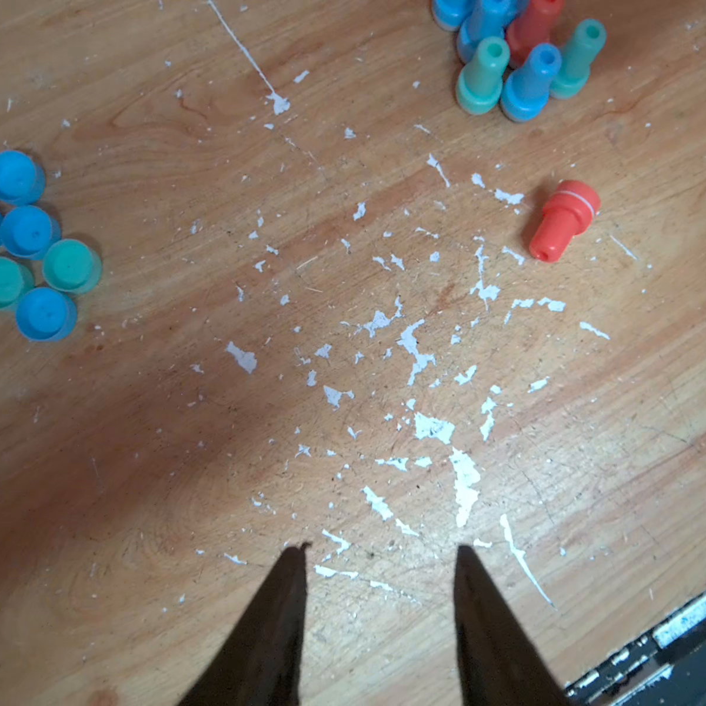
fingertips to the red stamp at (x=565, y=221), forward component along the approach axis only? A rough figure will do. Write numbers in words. Six inches.
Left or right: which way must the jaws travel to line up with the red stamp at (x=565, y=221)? Right.
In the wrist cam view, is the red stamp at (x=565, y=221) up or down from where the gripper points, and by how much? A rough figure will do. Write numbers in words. Up: two inches.
